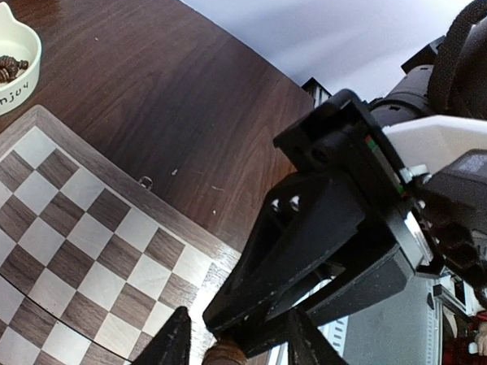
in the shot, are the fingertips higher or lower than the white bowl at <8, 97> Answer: The fingertips are lower in the shot.
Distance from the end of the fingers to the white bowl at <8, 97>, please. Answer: About 11.3in straight-line.
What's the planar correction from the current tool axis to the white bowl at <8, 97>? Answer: Go 9.2in to the left and 3.1in up.
